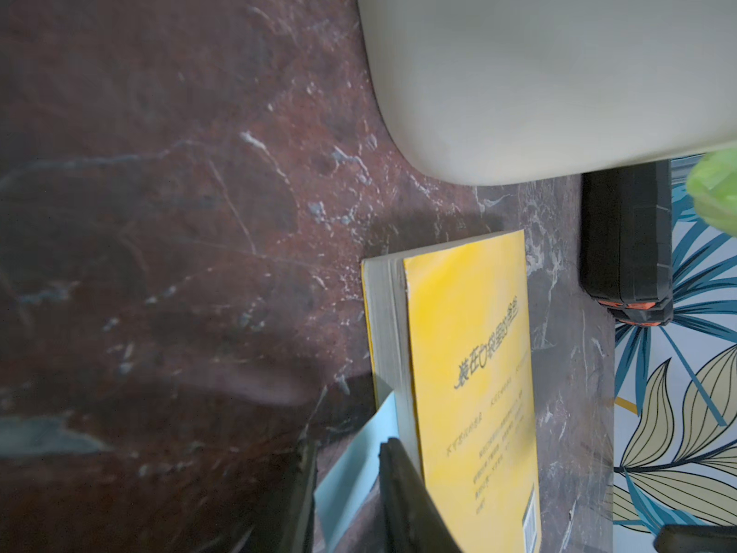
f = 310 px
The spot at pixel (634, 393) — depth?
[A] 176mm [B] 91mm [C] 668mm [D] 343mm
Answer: [C]
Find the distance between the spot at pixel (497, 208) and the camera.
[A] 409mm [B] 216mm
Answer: [B]
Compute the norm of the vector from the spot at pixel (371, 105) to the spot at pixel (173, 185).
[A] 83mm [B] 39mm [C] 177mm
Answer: [A]
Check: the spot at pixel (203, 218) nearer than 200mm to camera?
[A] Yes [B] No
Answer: [A]
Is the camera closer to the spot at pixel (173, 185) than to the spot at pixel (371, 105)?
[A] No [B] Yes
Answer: [B]
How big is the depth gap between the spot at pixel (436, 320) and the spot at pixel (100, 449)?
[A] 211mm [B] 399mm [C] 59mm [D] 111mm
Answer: [C]
